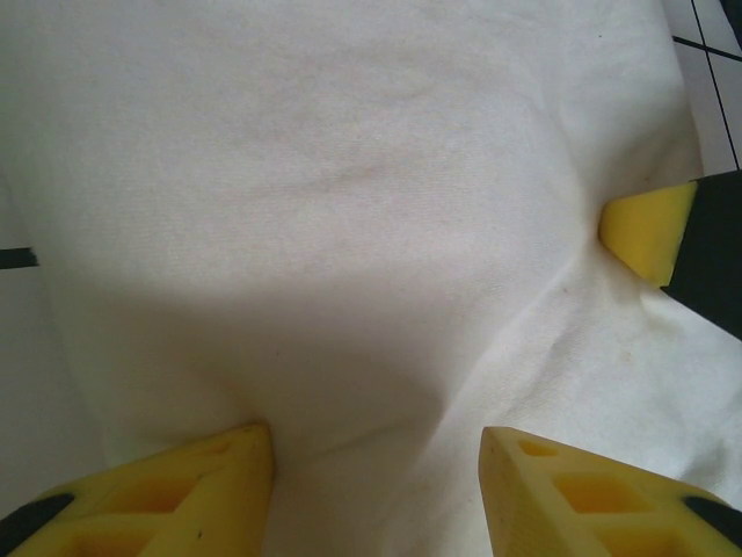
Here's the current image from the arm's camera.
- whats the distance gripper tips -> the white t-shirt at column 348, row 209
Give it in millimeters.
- ~54mm
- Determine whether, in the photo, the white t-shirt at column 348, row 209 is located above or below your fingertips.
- above
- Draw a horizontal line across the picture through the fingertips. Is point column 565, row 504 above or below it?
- below
